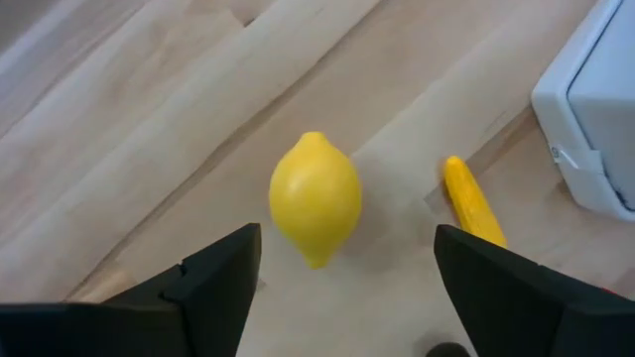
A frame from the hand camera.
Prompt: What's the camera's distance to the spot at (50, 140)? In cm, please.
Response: Approximately 17.8 centimeters

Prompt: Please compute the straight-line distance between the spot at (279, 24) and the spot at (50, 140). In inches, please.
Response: Approximately 5.7 inches

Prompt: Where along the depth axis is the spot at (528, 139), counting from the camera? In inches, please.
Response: Approximately 7.0 inches

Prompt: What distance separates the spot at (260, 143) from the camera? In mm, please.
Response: Approximately 179 millimeters

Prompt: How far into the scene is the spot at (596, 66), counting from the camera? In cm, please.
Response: Approximately 14.4 centimeters

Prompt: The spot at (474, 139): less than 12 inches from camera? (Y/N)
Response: Y

